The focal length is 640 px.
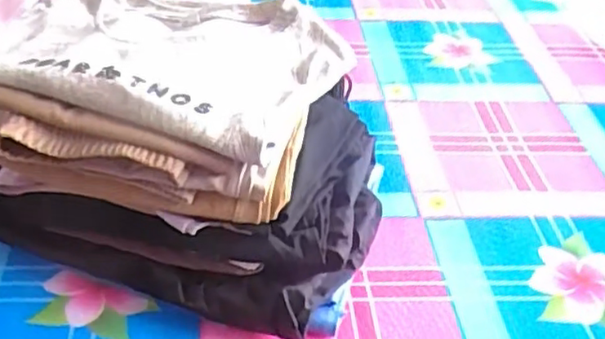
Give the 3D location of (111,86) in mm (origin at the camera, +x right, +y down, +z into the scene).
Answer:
(-155, -67, 514)

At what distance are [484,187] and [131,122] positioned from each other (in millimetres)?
467

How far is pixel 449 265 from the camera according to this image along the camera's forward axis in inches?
27.30

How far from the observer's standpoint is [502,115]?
921 millimetres

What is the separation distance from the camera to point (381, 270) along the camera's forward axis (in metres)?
0.680

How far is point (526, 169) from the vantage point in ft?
2.735

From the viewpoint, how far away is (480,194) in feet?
2.592

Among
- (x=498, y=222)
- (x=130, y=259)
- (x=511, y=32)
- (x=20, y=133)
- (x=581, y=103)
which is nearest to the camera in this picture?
(x=20, y=133)

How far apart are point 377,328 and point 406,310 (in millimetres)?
40

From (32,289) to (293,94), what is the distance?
0.329 m

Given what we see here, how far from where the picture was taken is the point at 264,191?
51.7 cm

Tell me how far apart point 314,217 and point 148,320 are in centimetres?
18.6

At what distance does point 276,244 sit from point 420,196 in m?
0.269

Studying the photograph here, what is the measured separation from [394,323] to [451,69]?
1.620ft

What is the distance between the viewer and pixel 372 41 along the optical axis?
1.050 meters

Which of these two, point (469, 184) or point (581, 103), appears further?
point (581, 103)

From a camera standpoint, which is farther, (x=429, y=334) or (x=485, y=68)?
(x=485, y=68)

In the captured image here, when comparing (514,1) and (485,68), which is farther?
(514,1)

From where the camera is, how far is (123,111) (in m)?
0.515

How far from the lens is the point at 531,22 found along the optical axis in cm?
113.6

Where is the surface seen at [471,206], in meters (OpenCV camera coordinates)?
(0.199, 0.044, 0.768)

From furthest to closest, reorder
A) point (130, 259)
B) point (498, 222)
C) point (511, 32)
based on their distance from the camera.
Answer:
point (511, 32) > point (498, 222) > point (130, 259)

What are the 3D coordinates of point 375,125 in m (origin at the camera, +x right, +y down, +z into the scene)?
(0.098, -0.060, 0.869)
